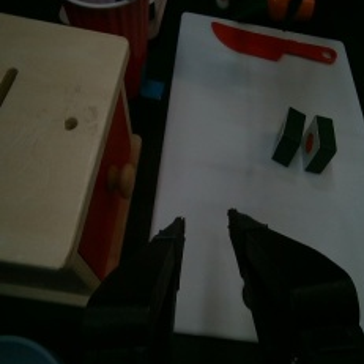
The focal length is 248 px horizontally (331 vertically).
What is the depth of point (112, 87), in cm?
18.3
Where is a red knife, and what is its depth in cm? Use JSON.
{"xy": [271, 44], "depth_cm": 38.9}
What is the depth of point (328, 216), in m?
0.286
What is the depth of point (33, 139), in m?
0.159
